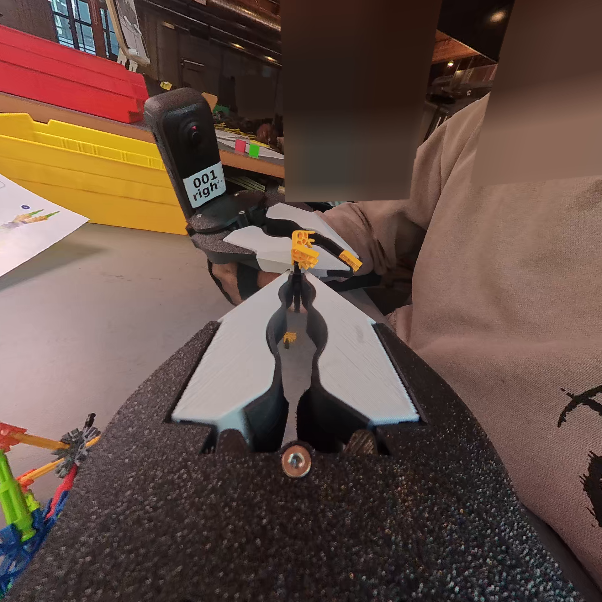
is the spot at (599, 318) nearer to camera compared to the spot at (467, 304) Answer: Yes.
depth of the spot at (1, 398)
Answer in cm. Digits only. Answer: 17.0
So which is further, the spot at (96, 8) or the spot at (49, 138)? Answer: spot at (96, 8)
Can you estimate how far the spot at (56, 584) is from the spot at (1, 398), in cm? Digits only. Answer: 21.1
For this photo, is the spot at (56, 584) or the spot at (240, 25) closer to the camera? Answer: spot at (56, 584)
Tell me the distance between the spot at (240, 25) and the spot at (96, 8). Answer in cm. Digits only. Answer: 214.7
